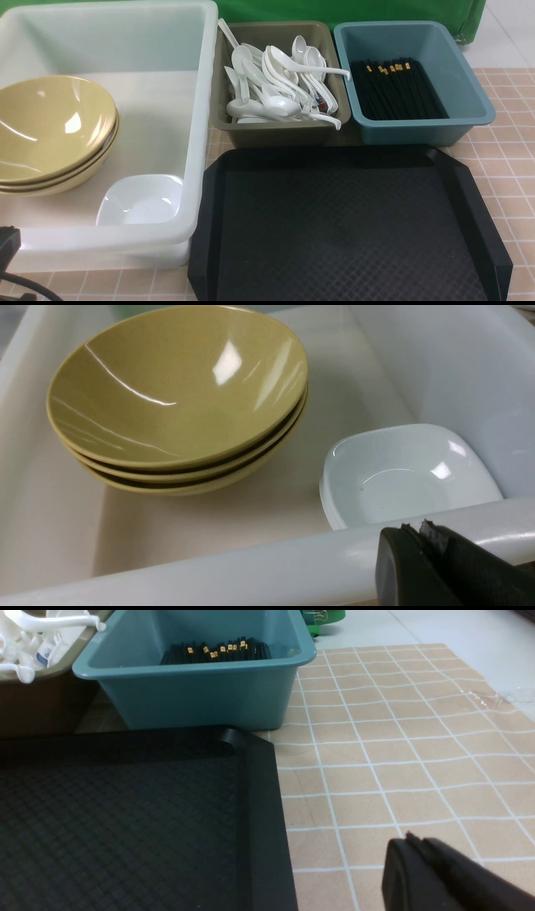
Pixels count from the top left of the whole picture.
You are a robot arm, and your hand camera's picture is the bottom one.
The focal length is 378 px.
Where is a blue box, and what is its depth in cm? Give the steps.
Pixel: (192, 697)
Edges: (73, 670), (297, 670)
Span in the image = 297 − 73 = 224 px
Physical span ≈ 20.1 cm
Depth = focal length × physical span ÷ span in the image = 378 × 20.1 ÷ 224 = 33.9 cm
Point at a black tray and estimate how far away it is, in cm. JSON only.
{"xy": [125, 819], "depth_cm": 31.1}
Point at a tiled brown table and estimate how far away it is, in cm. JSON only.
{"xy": [396, 756], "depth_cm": 38.0}
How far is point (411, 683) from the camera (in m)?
0.51
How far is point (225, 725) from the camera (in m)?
0.40
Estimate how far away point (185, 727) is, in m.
0.40
